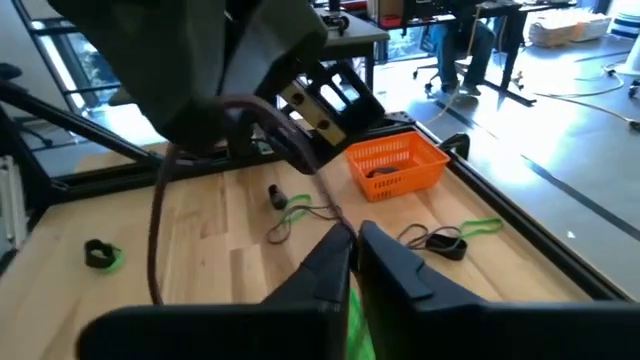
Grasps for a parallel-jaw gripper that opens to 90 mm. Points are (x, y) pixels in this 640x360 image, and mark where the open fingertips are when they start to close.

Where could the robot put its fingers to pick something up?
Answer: [[432, 263], [454, 234]]

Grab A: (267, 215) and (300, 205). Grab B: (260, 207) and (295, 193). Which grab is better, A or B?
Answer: B

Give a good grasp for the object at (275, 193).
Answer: [[264, 203], [291, 194]]

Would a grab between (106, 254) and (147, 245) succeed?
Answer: No

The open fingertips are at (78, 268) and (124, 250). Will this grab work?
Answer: Yes

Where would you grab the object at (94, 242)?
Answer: [[81, 263], [124, 251]]

